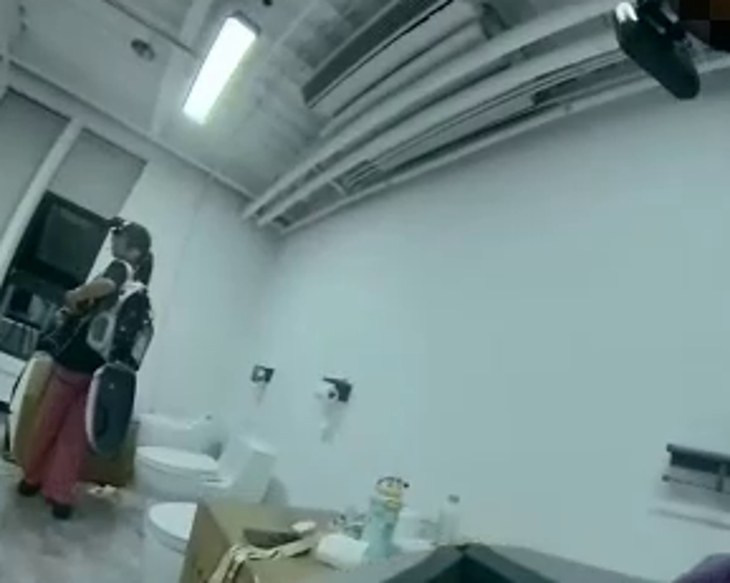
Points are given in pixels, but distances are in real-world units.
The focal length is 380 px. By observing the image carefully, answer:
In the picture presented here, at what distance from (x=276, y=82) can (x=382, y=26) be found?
114.6cm

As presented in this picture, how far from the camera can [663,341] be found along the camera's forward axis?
882 mm

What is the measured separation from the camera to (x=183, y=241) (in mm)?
3752

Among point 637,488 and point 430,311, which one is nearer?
point 637,488

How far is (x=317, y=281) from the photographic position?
299.3cm

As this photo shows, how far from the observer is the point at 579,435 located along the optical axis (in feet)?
3.138

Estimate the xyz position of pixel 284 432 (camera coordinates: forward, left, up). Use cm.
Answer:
(241.7, 55.6, -90.7)

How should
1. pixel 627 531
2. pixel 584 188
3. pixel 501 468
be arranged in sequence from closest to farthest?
pixel 627 531
pixel 501 468
pixel 584 188

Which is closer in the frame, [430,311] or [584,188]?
[584,188]

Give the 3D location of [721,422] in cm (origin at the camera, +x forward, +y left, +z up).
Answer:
(65.5, -88.9, -30.5)

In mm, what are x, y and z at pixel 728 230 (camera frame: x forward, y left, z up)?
(848, -1082, 242)

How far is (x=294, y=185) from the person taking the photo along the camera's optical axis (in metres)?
3.440

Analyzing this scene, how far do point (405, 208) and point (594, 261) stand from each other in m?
1.418

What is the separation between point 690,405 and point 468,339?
35.02 inches

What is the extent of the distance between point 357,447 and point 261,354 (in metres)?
1.763

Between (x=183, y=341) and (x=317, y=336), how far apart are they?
1.692 metres

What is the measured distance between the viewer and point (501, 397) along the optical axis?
1.252m

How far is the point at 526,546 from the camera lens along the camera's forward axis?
91.3 cm

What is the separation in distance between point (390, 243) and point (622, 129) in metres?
1.422

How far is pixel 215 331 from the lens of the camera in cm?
371.5

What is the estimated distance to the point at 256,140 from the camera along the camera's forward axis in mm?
3413

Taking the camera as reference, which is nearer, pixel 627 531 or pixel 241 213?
pixel 627 531

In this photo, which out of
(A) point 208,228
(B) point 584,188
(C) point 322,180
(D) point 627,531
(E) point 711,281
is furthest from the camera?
(A) point 208,228
